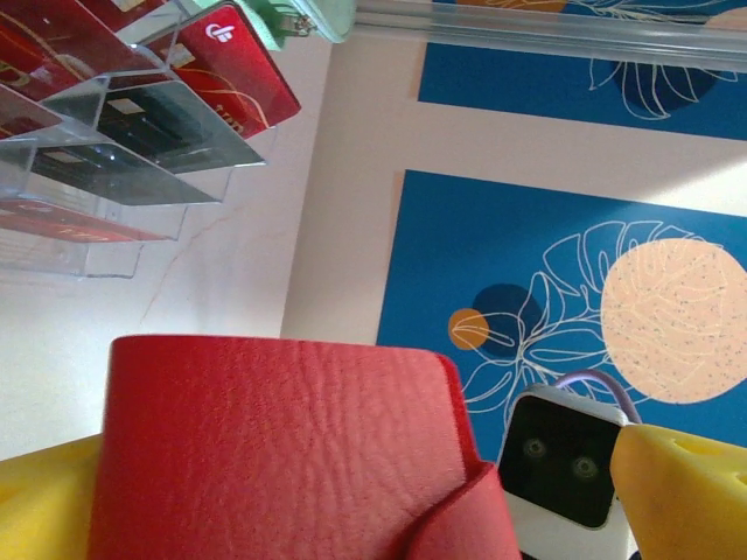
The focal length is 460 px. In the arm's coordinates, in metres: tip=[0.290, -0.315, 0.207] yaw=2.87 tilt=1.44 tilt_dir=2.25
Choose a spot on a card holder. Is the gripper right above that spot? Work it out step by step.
Card holder: pixel (280, 449)
Spot straight below the gripper: left of the picture
Gap right in the picture ≈ -0.007 m (measured parallel to the ground, though from here the point appears right of the landing spot)
Gap up in the picture ≈ 0.031 m
Picture right, in the arm's axes = (cos(yaw), sin(yaw)) = (cos(2.87), sin(2.87)) = (-0.963, 0.268)
Picture up, in the arm's axes = (-sin(yaw), cos(yaw)) = (-0.268, -0.963)
Move = gap right × picture right + gap up × picture up = -0.007 × (-0.963, 0.268) + 0.031 × (-0.268, -0.963) = (-0.002, -0.032) m
New position = tip + move = (0.290, -0.315) + (-0.002, -0.032) = (0.288, -0.347) m
Distance to move = √((-0.002)² + (-0.032)²) = 0.032 m
Lined up (within 0.02 m)? 0.032 ≥ 0.02, so no
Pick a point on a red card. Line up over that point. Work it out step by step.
Red card: pixel (239, 72)
Spot straight below the gripper: left of the picture
Gap right in the picture ≈ 0.139 m
Gap up in the picture ≈ -0.022 m
Picture right, in the arm's axes = (cos(yaw), sin(yaw)) = (cos(2.87), sin(2.87)) = (-0.963, 0.268)
Picture up, in the arm's axes = (-sin(yaw), cos(yaw)) = (-0.268, -0.963)
Move = gap right × picture right + gap up × picture up = 0.139 × (-0.963, 0.268) + (-0.022) × (-0.268, -0.963) = (-0.128, 0.058) m
New position = tip + move = (0.290, -0.315) + (-0.128, 0.058) = (0.162, -0.257) m
Distance to move = √((-0.128)² + 0.058²) = 0.141 m
Lined up to begin with (within 0.02 m)? 0.141 ≥ 0.02, so no
